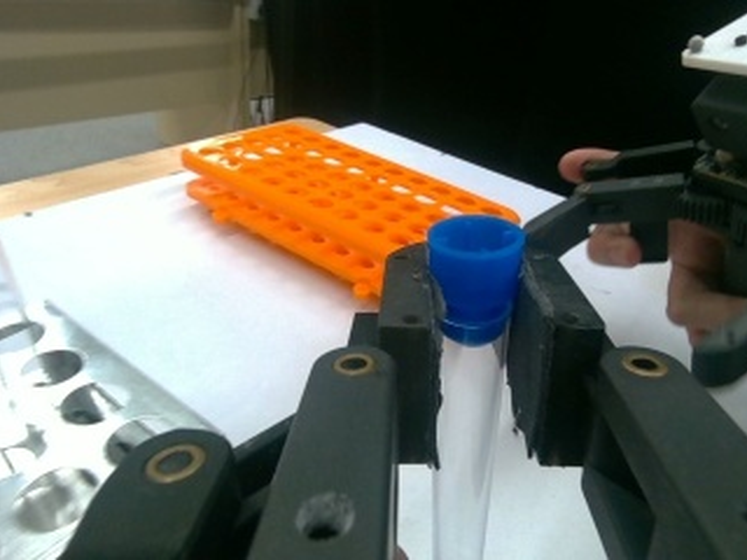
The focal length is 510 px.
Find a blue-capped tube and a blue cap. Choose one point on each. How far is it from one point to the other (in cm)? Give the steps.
Blue-capped tube: pixel (472, 374), depth ≈ 10.2 cm
Blue cap: pixel (468, 236), depth ≈ 10.9 cm
Offset in the image plane ≈ 2.8 cm
Depth offset = 10.9 - 10.2 = 0.7 cm
Distance = √(offset in the image plane² + depth offset²) = √(2.8² + 0.7²) = 2.9 cm
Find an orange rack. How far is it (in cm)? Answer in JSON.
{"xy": [334, 204], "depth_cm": 35.0}
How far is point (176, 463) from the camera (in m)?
0.060
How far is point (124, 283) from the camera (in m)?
0.323
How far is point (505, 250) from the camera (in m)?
0.094
